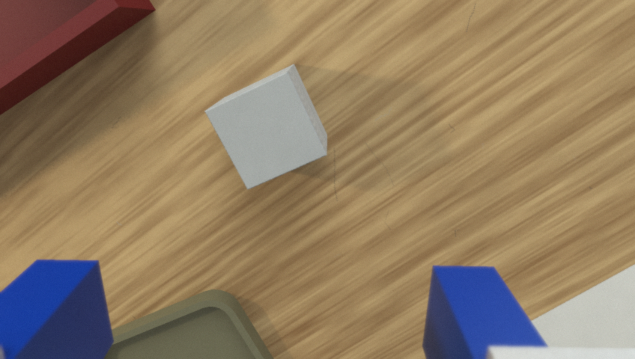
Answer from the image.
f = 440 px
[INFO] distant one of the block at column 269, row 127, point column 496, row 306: block at column 269, row 127
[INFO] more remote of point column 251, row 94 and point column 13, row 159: point column 13, row 159
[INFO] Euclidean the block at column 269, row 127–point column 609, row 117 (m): 0.163
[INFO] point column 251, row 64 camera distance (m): 0.208
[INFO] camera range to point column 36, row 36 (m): 0.203
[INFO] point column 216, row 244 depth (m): 0.240
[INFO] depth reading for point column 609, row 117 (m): 0.212
